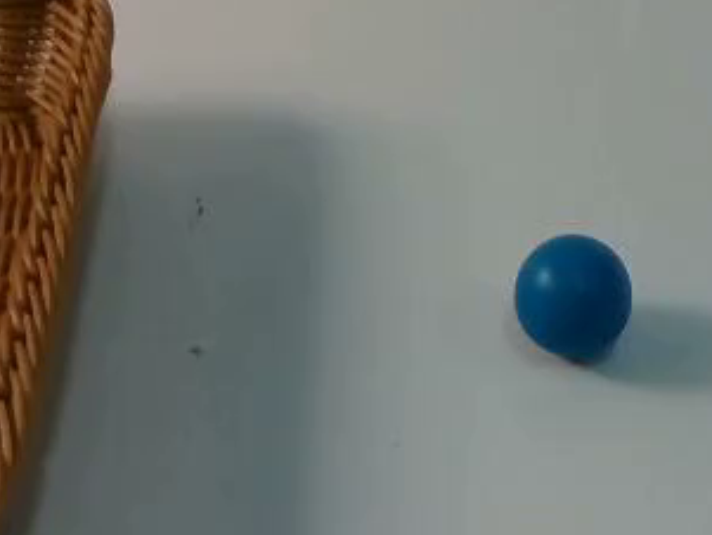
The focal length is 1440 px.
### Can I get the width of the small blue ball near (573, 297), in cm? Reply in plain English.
Somewhere near 4.4cm.

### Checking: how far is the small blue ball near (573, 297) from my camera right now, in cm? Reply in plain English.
50.3cm, roughly.

